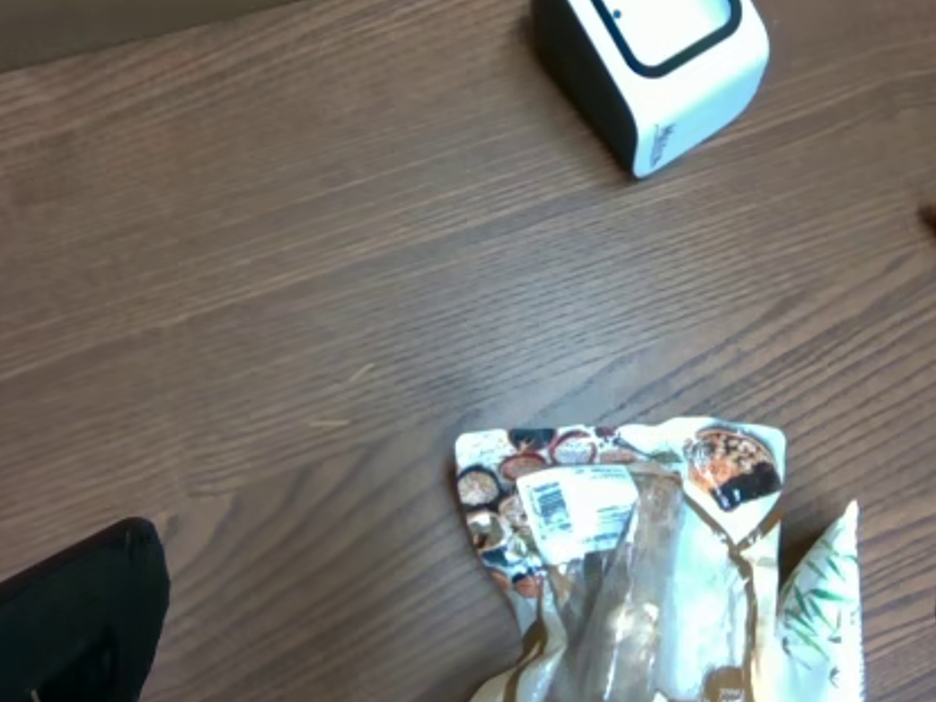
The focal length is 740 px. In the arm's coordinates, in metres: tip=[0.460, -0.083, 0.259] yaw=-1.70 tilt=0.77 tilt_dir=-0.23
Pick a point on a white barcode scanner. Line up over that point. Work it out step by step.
White barcode scanner: pixel (652, 39)
Spot straight below the gripper: (482, 545)
Error right in the image ≈ 0.072 m
Error up in the image ≈ 0.230 m
Image right, in the arm's axes = (cos(yaw), sin(yaw)) = (cos(-1.70), sin(-1.70)) = (-0.129, -0.992)
Image up, in the arm's axes = (-sin(yaw), cos(yaw)) = (0.992, -0.129)
Move = error right · image right + error up · image up = 0.072 · (-0.129, -0.992) + 0.230 · (0.992, -0.129) = (0.219, -0.101) m
New position = tip + move = (0.460, -0.083) + (0.219, -0.101) = (0.679, -0.184) m
Length of the move = √(0.219² + (-0.101)²) = 0.241 m
Lined up already (within 0.02 m)? 0.241 ≥ 0.02, so no
